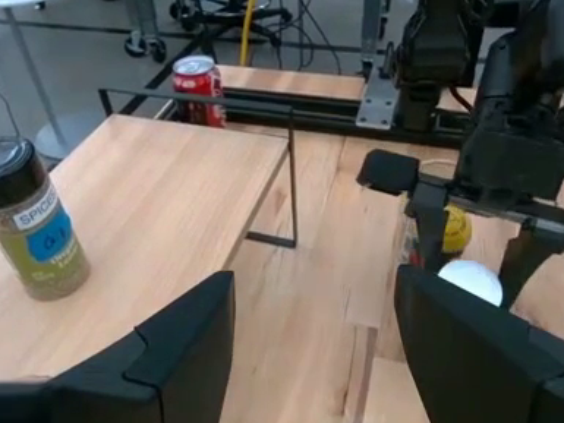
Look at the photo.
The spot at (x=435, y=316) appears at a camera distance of eight centimetres.
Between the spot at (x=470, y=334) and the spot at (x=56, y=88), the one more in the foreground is the spot at (x=470, y=334).
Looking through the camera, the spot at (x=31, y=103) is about two hundred thirty-seven centimetres away.
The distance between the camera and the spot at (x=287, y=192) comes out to sixty-two centimetres.
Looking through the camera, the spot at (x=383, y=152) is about thirty-five centimetres away.
